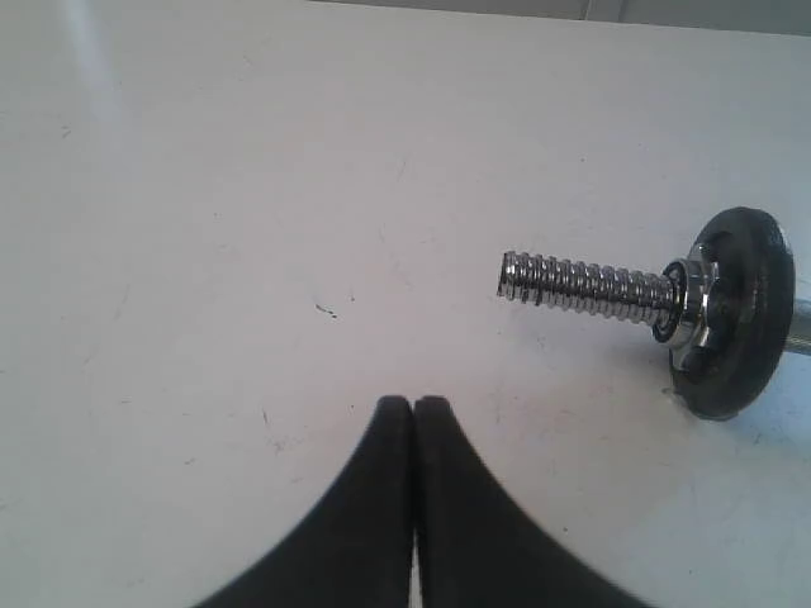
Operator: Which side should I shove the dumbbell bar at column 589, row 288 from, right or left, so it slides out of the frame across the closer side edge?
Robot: left
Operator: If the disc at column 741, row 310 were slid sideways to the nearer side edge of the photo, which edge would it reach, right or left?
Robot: right
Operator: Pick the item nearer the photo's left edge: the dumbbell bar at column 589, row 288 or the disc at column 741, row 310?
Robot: the dumbbell bar
